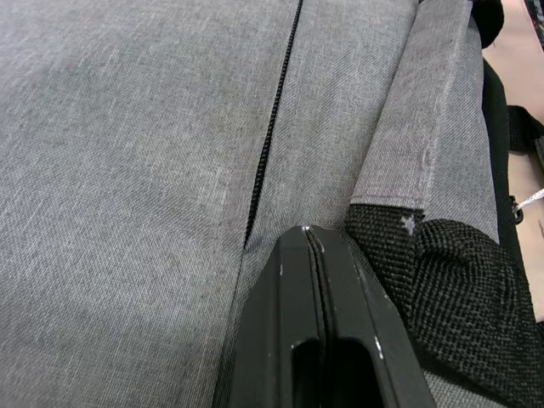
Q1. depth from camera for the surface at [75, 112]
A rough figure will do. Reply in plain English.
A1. The camera is separated from the surface at [75, 112] by 100 mm.

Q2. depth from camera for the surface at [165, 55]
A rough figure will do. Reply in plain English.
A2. The distance between the lens and the surface at [165, 55] is 114 mm.

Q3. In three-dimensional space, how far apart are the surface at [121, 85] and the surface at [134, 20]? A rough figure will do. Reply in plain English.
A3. The surface at [121, 85] and the surface at [134, 20] are 32 mm apart.

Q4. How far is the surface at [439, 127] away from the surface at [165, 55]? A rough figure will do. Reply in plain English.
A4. As the crow flies, the surface at [439, 127] to the surface at [165, 55] is 91 mm.

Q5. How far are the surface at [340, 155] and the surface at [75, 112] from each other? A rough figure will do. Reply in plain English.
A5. In the real scene, the surface at [340, 155] and the surface at [75, 112] are separated by 82 mm, point to point.

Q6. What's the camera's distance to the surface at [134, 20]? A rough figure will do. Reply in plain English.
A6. The distance between the lens and the surface at [134, 20] is 121 mm.

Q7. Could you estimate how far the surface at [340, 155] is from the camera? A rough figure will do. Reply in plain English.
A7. The camera's distance to the surface at [340, 155] comes out to 107 mm.

